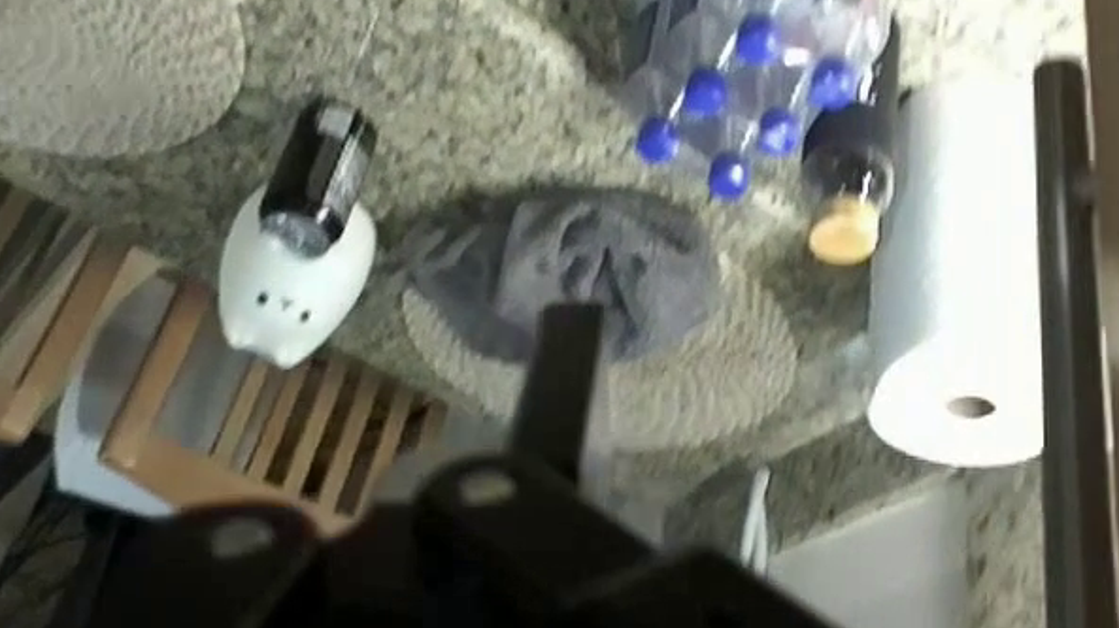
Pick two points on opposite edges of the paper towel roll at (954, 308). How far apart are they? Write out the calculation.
Physical size ≈ 32.6 cm
Endpoints: (954, 82), (954, 464)
Apparent size = 464 - 82 = 382 px
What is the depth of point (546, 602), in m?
0.10
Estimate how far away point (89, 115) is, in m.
1.16
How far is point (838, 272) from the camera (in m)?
1.23
